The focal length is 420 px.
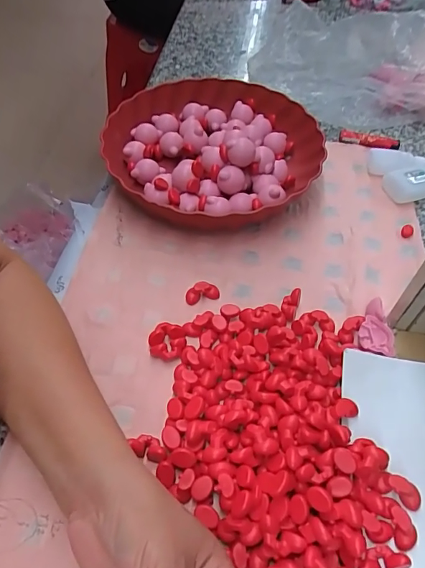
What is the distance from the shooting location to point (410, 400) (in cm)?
32.2

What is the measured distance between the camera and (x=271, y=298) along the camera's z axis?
399 millimetres

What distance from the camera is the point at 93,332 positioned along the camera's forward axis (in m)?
0.37

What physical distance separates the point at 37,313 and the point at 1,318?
26 millimetres

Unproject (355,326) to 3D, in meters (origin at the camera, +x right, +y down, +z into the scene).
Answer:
(0.124, 0.037, 0.367)

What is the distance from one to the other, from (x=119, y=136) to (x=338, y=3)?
564 mm

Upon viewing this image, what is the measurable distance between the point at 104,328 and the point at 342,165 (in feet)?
1.13

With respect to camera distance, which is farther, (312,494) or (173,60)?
(173,60)

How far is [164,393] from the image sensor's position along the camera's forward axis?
345 millimetres

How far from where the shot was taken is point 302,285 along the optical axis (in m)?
0.41

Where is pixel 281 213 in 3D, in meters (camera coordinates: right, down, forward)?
(0.075, -0.077, 0.458)

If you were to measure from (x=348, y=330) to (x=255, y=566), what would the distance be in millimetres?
194

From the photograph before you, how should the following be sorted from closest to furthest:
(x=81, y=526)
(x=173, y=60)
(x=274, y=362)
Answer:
1. (x=81, y=526)
2. (x=274, y=362)
3. (x=173, y=60)

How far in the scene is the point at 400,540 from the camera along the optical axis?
10.63 inches

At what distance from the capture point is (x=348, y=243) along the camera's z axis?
1.442 ft

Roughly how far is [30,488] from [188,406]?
0.406ft

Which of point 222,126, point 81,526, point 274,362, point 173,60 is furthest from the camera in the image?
point 173,60

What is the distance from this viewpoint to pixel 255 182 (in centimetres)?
45.8

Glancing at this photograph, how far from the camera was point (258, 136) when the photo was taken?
509mm

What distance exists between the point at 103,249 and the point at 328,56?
0.45 metres

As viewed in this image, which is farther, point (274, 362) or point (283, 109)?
point (283, 109)

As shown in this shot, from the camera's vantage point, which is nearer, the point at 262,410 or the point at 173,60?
the point at 262,410

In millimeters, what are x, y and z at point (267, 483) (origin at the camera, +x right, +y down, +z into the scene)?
(37, 135, 285)
